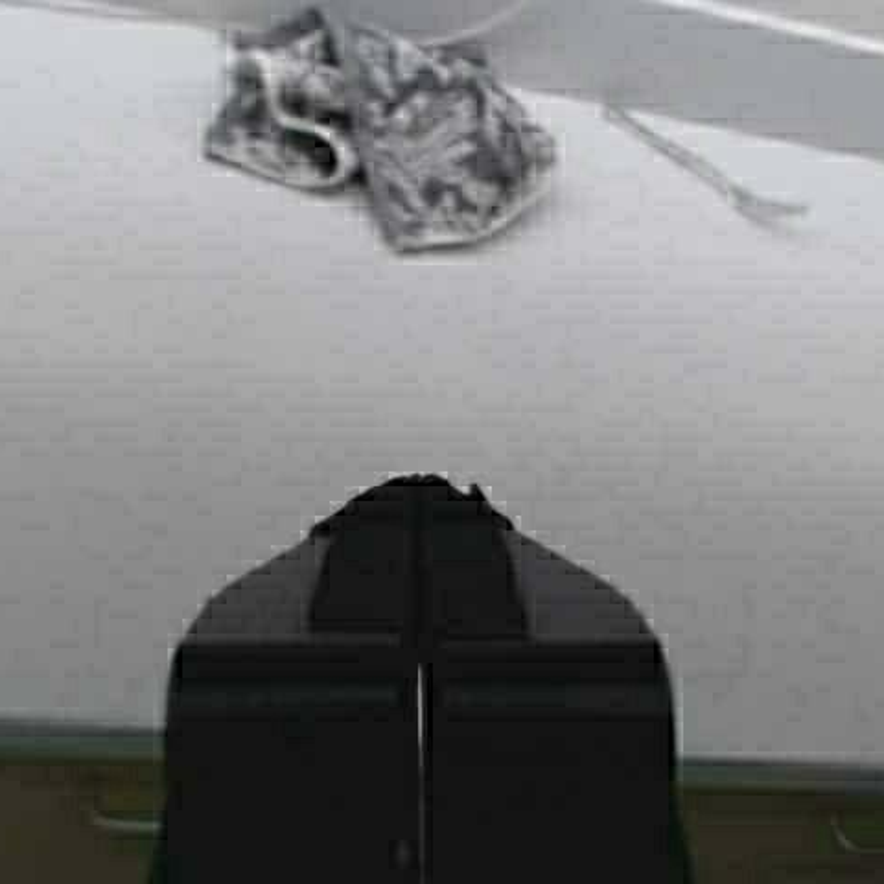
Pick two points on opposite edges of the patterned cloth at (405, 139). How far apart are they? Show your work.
True span ≈ 20.9 cm
Opposite edges: (225, 96), (547, 174)
Span in pixels = sqrt((547 - 225)^2 + (174 - 96)^2) = 331 px
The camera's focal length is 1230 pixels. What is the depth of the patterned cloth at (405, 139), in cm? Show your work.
Depth = focal length * true span / span in pixels = 1230 * 20.9 / 331 = 77.7 cm
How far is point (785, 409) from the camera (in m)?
0.76
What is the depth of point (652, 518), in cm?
66.8
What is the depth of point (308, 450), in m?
0.63
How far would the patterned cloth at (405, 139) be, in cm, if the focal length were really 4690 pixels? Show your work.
Depth = focal length * true span / span in pixels = 4690 * 20.9 / 331 = 296.1 cm
